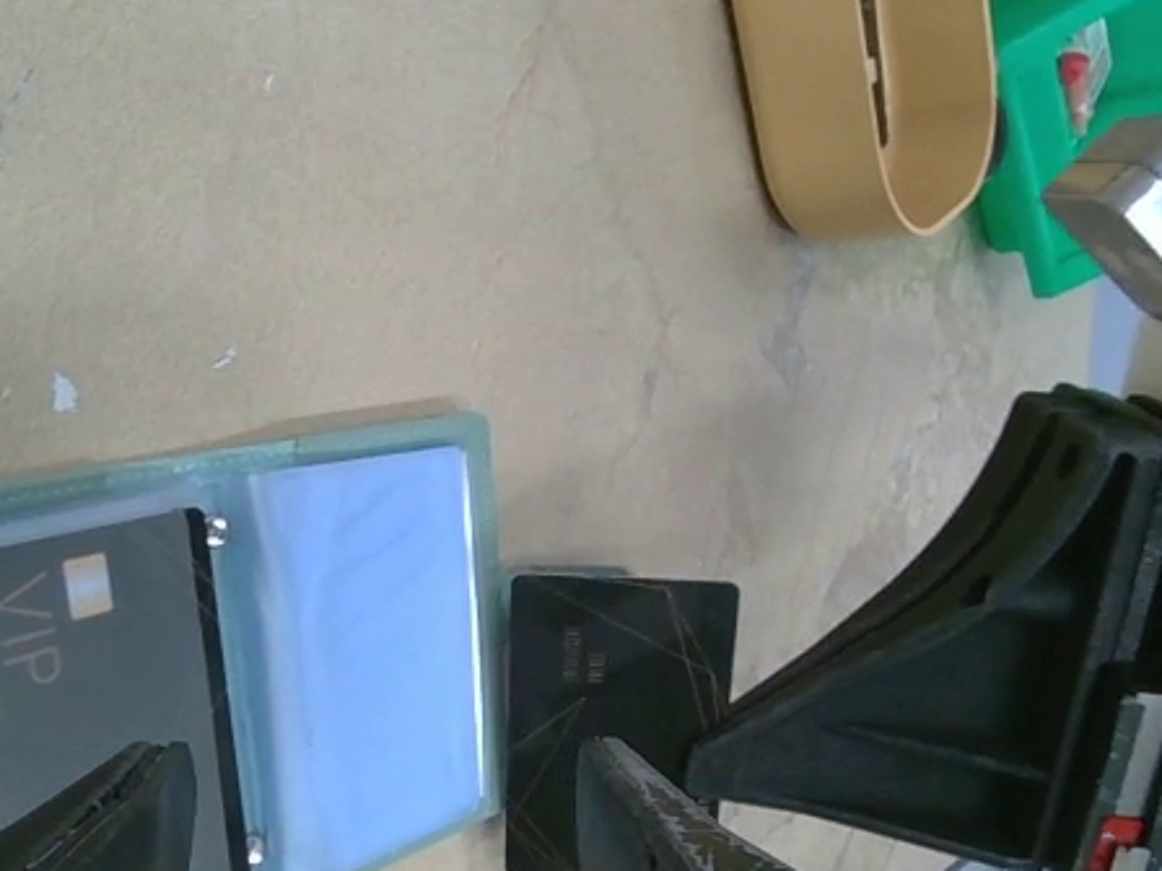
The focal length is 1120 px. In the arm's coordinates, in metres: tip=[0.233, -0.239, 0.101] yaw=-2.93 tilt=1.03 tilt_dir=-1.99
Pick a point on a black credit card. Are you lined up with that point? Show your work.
Black credit card: pixel (76, 607)
Spot straight below the gripper: (97, 694)
Gap right in the image ≈ -0.004 m
Gap up in the image ≈ 0.016 m
Image right, in the arm's axes = (cos(yaw), sin(yaw)) = (cos(-2.93), sin(-2.93)) = (-0.978, -0.210)
Image up, in the arm's axes = (-sin(yaw), cos(yaw)) = (0.210, -0.978)
Move = gap right · image right + gap up · image up = -0.004 · (-0.978, -0.210) + 0.016 · (0.210, -0.978) = (0.007, -0.015) m
New position = tip + move = (0.233, -0.239) + (0.007, -0.015) = (0.240, -0.254) m
Length of the move = √(0.007² + (-0.015)²) = 0.017 m
Lined up (within 0.02 m)? 0.017 < 0.02, so yes
